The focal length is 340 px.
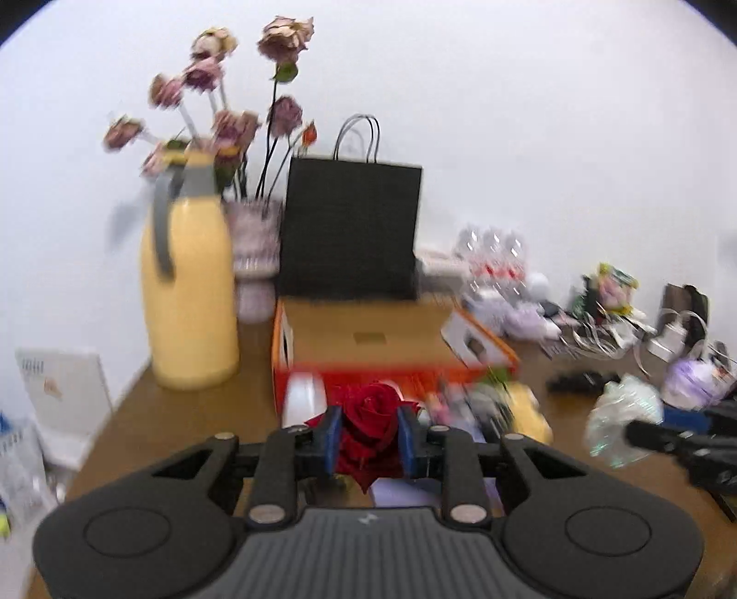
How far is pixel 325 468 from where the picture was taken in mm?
99

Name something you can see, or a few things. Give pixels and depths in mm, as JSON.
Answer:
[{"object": "open orange cardboard box", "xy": [369, 341], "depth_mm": 592}, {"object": "brown table", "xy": [161, 415], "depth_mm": 360}, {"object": "yellow thermos jug", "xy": [189, 295], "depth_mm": 384}, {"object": "black paper bag", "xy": [350, 231], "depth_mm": 616}]

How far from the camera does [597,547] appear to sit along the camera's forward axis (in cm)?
4.2

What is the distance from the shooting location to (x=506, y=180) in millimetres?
711

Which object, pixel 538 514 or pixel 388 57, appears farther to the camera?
pixel 388 57

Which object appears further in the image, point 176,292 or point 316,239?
point 316,239

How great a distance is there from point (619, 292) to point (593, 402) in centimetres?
58.7

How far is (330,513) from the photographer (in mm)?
60

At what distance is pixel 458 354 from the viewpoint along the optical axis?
58.7 centimetres

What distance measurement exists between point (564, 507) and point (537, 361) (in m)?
0.618

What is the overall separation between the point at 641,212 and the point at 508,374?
35.21 inches

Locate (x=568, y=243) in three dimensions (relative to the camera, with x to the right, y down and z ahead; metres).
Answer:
(0.538, -0.240, 0.796)

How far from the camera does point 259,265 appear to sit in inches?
23.80

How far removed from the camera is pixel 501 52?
0.571 metres

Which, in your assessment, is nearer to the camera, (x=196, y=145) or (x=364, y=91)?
(x=196, y=145)

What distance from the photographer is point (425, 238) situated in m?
0.746

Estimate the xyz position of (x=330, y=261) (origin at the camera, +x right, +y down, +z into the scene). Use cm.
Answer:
(-7.5, -13.2, 63.4)

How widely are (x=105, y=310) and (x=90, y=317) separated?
64 mm
